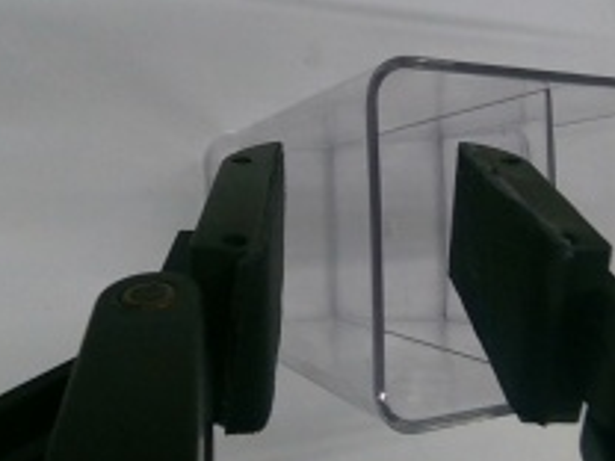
Comparing pixel <110, 264> with pixel <175, 359>, the nearer to the camera is pixel <175, 359>.
The estimated distance from pixel <291, 385> to pixel <140, 87> is 104 mm.
The z-distance from the camera to pixel <291, 385> is 210 mm.
By my estimate, pixel <140, 87> is 190 mm from the camera.
As the crow flies, pixel <175, 359> to pixel <110, 264> is 130 mm.
